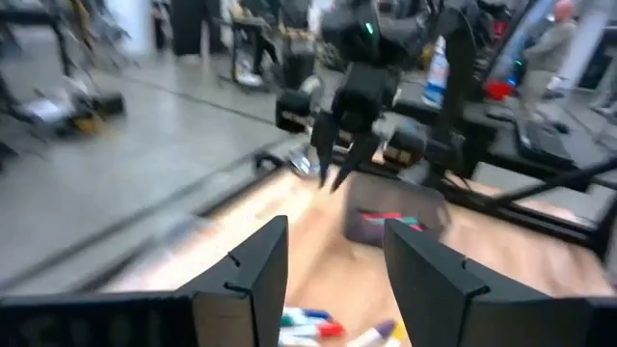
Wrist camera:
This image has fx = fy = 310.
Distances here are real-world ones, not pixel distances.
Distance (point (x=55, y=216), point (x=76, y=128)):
1.5 m.
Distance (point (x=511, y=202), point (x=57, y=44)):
4.1 m.
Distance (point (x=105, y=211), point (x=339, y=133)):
2.1 m.
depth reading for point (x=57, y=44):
3.1 m.
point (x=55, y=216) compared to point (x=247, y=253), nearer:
Point (x=247, y=253).
